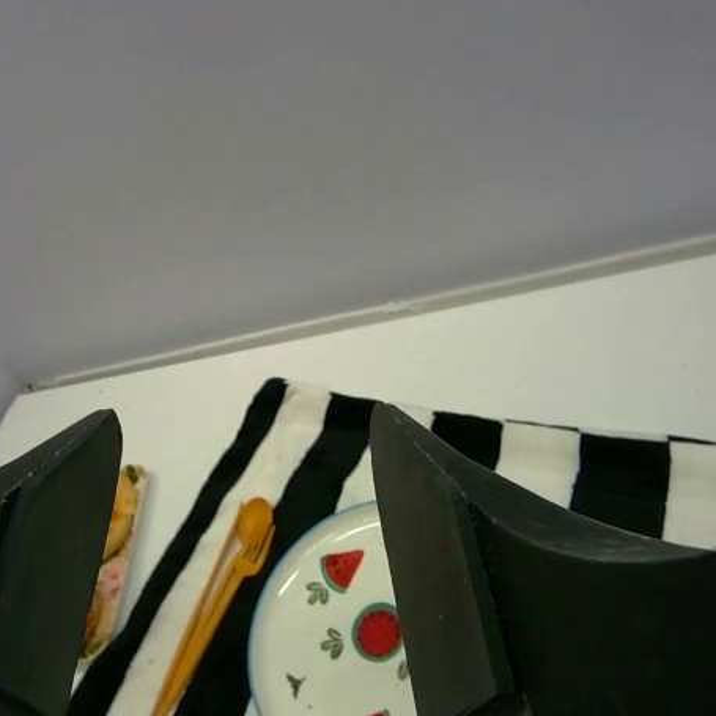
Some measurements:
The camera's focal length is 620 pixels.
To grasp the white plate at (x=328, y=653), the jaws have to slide right.
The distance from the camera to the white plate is 0.446 m.
